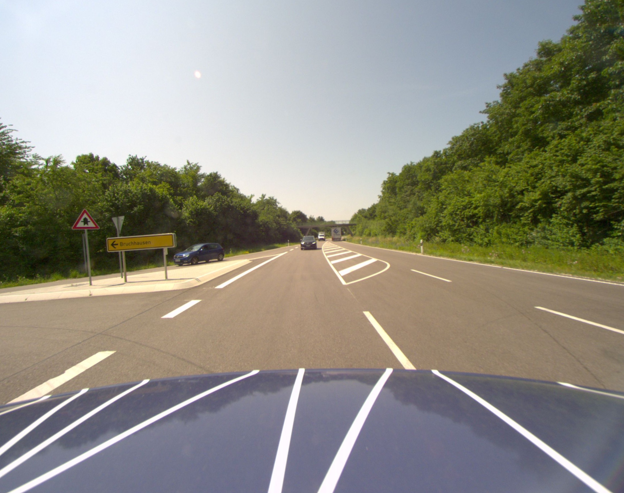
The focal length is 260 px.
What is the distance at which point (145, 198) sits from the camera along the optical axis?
72.0 feet

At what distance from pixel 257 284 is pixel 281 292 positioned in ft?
5.46

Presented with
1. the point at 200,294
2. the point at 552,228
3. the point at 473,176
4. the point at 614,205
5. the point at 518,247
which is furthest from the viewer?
the point at 473,176

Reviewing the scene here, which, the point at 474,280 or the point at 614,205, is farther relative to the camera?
the point at 614,205

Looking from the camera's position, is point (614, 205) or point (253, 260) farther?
point (253, 260)

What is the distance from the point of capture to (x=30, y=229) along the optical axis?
1605cm

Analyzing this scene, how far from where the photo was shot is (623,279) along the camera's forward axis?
30.7 ft

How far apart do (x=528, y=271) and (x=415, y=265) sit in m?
4.51

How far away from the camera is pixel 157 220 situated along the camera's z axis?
23.2 meters

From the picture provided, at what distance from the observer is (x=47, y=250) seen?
16747mm

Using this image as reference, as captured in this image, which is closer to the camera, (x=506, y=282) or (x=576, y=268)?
(x=506, y=282)

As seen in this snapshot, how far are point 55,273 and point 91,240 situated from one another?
2.98 m

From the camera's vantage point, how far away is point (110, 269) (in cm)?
1939

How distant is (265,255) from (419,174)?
45.7 m

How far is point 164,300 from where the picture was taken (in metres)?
7.12

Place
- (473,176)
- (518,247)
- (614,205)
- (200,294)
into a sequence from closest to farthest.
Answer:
(200,294)
(614,205)
(518,247)
(473,176)

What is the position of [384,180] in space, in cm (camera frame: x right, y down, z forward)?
(1905, -1745, 6920)

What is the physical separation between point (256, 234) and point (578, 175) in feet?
124

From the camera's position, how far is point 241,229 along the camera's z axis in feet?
126

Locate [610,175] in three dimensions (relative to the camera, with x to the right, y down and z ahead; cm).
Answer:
(1306, -315, 1183)

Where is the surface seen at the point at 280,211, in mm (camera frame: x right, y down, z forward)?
(-7839, -8405, 61898)

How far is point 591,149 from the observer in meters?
13.4

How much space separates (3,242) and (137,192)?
8866 mm
